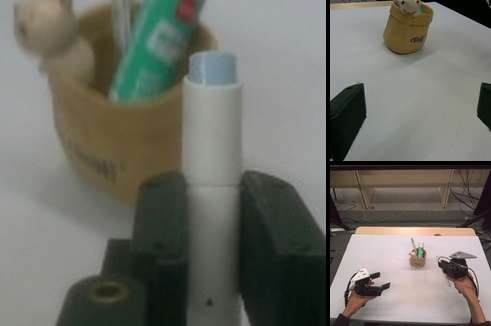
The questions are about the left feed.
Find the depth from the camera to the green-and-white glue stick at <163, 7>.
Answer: 205 mm.
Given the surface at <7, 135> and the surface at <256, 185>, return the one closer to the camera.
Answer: The surface at <256, 185>.
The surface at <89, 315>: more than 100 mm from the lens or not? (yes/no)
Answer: No.
